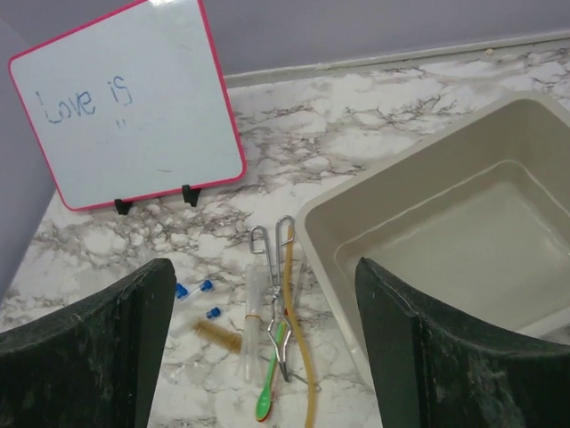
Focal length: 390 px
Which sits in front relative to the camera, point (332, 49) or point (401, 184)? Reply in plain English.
The nearer to the camera, of point (332, 49) and point (401, 184), is point (401, 184).

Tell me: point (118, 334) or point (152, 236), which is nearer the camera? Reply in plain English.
Comparing point (118, 334) and point (152, 236), the smaller distance from the camera belongs to point (118, 334).

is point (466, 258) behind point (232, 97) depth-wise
Nope.

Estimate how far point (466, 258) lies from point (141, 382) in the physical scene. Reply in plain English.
Going straight from point (141, 382) to point (466, 258) covers 455 mm.

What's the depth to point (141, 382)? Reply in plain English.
Relative to the camera, point (141, 382) sits at a depth of 111 mm.

